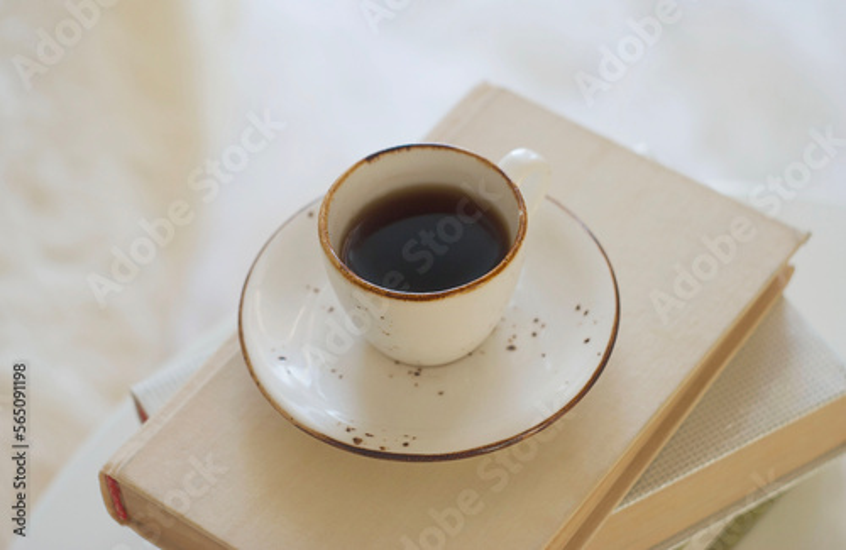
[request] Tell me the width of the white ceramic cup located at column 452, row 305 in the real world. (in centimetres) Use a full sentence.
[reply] The span of the white ceramic cup located at column 452, row 305 from edge to edge is 6.5 cm.
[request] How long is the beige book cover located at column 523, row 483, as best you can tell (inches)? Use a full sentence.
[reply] In the real world, the longest dimension of the beige book cover located at column 523, row 483 is about 8.8 in.
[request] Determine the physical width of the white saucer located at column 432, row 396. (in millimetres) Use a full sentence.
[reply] The width across the white saucer located at column 432, row 396 works out to 117 mm.
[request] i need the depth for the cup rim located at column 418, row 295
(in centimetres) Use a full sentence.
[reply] The estimated depth of the cup rim located at column 418, row 295 from the camera is 42.1 cm.
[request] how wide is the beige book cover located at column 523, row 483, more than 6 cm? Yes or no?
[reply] yes
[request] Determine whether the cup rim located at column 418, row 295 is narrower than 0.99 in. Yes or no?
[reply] no
